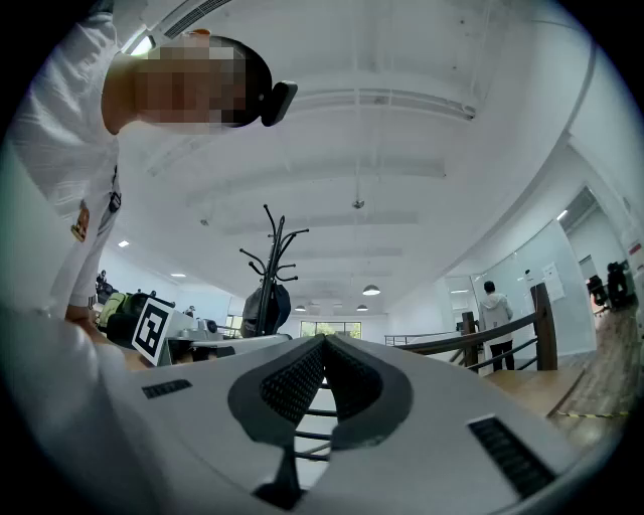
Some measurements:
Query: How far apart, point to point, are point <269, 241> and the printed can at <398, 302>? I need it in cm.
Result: not in view
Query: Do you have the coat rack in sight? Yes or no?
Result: yes
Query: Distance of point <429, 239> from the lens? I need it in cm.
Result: 332
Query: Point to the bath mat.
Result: not in view
